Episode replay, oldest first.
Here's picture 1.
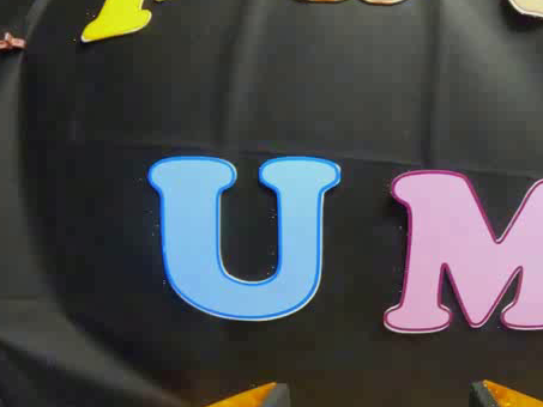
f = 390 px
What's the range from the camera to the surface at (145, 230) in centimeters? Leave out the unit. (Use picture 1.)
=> 66.1
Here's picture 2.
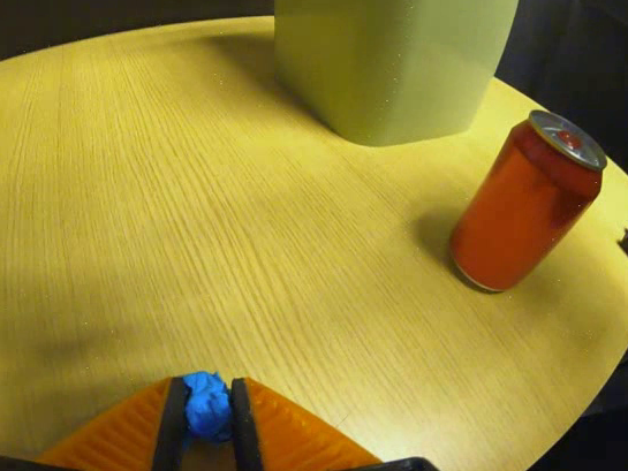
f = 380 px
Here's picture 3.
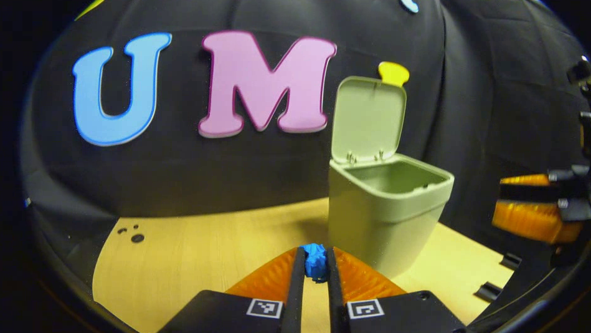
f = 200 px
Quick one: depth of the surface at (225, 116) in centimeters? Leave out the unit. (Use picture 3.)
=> 45.5
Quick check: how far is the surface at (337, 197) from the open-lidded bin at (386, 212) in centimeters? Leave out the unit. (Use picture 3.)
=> 14.5
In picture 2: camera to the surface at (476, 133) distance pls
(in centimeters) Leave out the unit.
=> 38.1
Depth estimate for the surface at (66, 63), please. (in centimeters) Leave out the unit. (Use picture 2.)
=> 36.2
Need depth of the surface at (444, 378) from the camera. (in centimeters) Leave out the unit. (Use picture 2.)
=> 18.1
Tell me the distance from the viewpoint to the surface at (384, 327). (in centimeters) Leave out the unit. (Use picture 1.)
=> 59.7
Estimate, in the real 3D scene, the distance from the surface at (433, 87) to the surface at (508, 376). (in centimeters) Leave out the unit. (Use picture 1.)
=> 61.6
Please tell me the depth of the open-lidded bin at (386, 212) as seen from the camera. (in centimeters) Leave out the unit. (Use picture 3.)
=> 24.6
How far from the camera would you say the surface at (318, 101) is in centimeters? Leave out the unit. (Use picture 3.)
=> 52.4
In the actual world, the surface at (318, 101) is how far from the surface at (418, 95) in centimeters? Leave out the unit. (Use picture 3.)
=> 48.7
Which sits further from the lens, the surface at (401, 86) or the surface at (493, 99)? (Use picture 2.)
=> surface at (493, 99)
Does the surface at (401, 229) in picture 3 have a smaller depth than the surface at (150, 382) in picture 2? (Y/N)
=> N
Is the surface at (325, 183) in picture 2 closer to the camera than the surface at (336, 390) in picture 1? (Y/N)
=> Y
